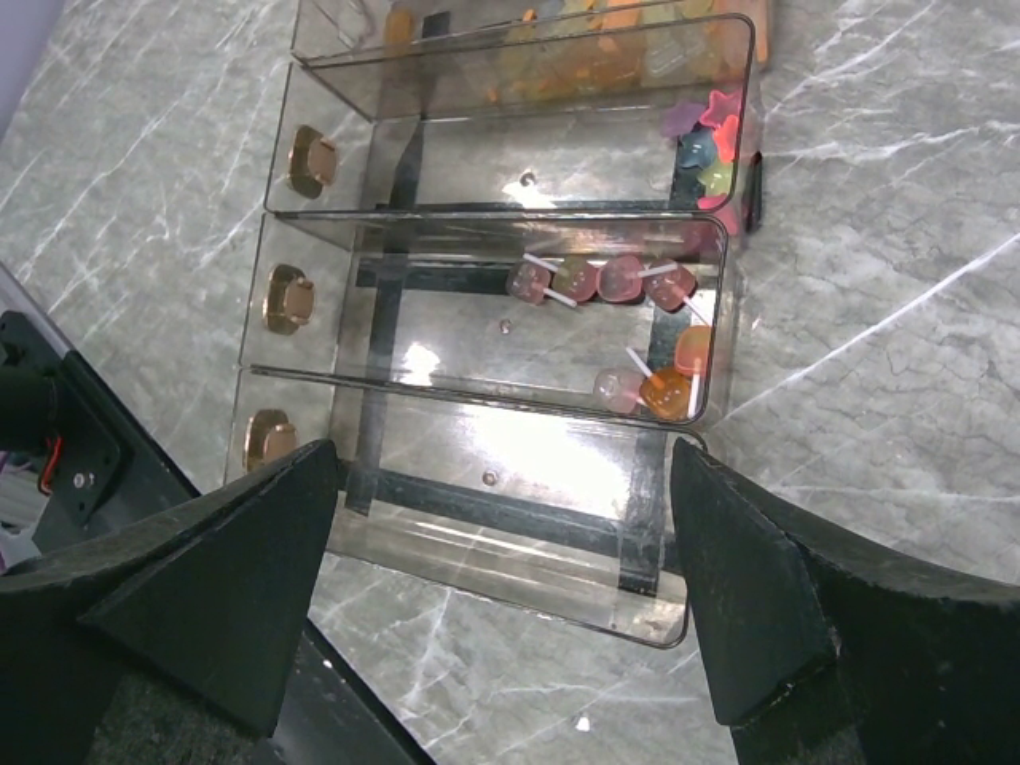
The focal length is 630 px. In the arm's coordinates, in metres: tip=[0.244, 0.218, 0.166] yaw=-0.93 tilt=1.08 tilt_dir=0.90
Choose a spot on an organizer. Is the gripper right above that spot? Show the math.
Organizer: at (448, 155)
Where the gripper would land: (657, 464)
Gap right in the picture ≈ -0.112 m
Gap up in the picture ≈ 0.172 m
Picture right, in the arm's axes = (cos(yaw), sin(yaw)) = (cos(-0.93), sin(-0.93)) = (0.598, -0.802)
Picture up, in the arm's axes = (-sin(yaw), cos(yaw)) = (0.802, 0.598)
Move = gap right × picture right + gap up × picture up = -0.112 × (0.598, -0.802) + 0.172 × (0.802, 0.598) = (0.071, 0.193) m
New position = tip + move = (0.244, 0.218) + (0.071, 0.193) = (0.315, 0.411) m
Distance to move = √(0.071² + 0.193²) = 0.206 m
Lined up (within 0.02 m)? 0.206 ≥ 0.02, so no
